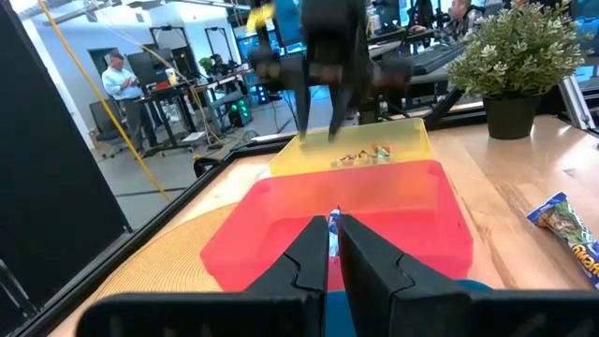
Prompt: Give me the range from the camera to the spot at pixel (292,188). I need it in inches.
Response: about 18.3 inches

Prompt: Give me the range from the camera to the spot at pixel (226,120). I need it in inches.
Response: about 194.1 inches

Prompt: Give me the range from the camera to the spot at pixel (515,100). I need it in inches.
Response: about 21.1 inches

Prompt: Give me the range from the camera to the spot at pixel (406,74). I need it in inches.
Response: about 12.3 inches

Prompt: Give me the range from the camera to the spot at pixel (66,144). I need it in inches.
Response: about 96.3 inches

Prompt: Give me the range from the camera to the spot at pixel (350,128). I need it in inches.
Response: about 25.0 inches

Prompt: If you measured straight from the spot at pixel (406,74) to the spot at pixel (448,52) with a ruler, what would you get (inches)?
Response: about 41.6 inches

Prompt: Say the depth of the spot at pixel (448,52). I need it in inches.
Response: about 46.6 inches

